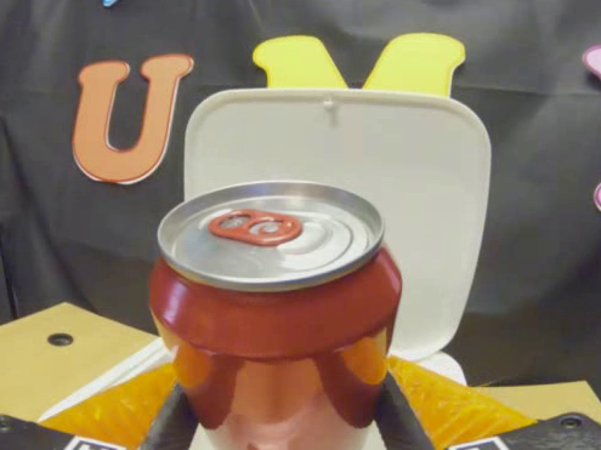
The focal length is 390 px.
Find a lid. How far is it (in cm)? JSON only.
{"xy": [261, 234], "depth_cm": 9.2}
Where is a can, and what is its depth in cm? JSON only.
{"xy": [277, 283], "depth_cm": 7.6}
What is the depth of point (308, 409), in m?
0.087
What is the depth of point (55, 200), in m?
0.819
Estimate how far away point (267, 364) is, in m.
0.077
